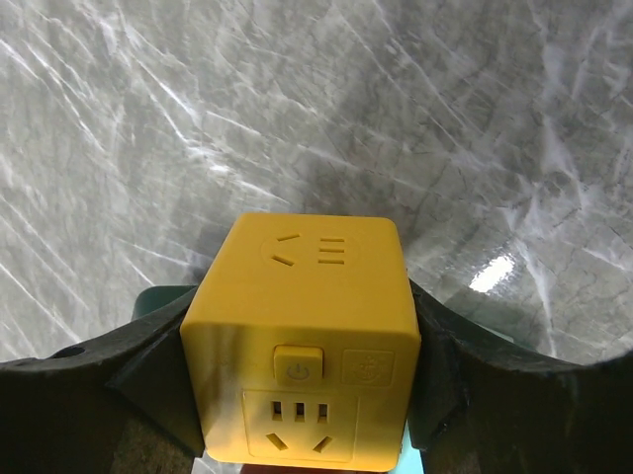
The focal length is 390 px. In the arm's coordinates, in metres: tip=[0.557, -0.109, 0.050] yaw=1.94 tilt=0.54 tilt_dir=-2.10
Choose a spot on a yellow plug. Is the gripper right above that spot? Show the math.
Yellow plug: pixel (300, 333)
Where the gripper would land: (310, 283)
Error right in the image ≈ 0.020 m (measured in the arm's xy plane; from this camera angle, the point appears left of the landing spot)
Error up in the image ≈ 0.023 m (measured in the arm's xy plane; from this camera angle, the point appears below the landing spot)
Image right, in the arm's axes = (cos(yaw), sin(yaw)) = (cos(1.94), sin(1.94)) = (-0.361, 0.933)
Image up, in the arm's axes = (-sin(yaw), cos(yaw)) = (-0.933, -0.361)
Move = error right * image right + error up * image up = 0.020 * (-0.361, 0.933) + 0.023 * (-0.933, -0.361) = (-0.029, 0.010) m
New position = tip + move = (0.557, -0.109) + (-0.029, 0.010) = (0.528, -0.099) m
Length of the move = sqrt((-0.029)^2 + 0.010^2) = 0.031 m
Lined up (within 0.02 m)? 0.031 >= 0.02, so no
